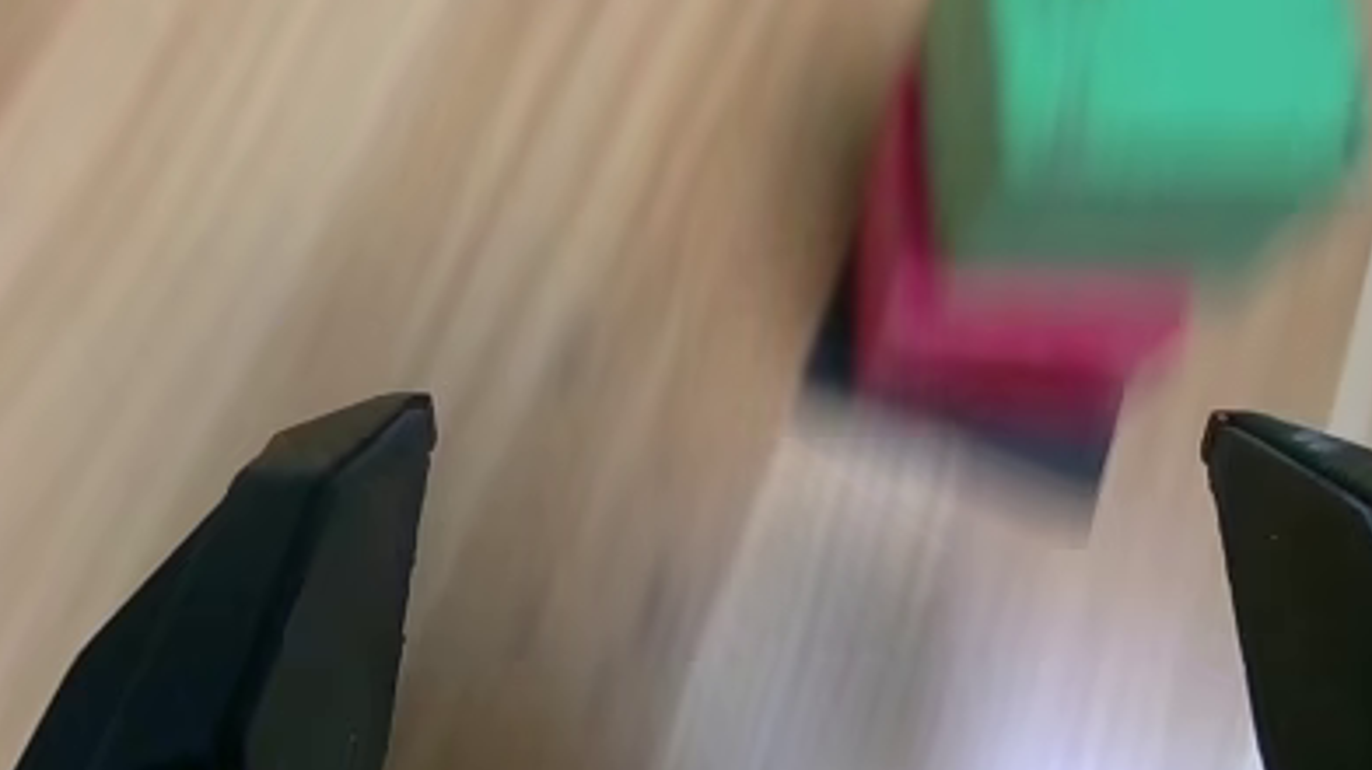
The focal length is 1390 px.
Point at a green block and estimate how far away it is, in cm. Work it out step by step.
Pixel: (1146, 92)
Opposite edges: (929, 44), (1363, 53)
Size in pixels = sqrt((1363 - 929)**2 + (53 - 44)**2) = 434 px
Actual size ~ 4.9 cm
Depth = focal length * actual size / size in pixels = 1390 * 4.9 / 434 = 15.7 cm
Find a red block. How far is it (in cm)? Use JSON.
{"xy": [1037, 348], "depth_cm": 19.1}
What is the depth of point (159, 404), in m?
0.20
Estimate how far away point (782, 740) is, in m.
0.19
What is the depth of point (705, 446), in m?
0.20
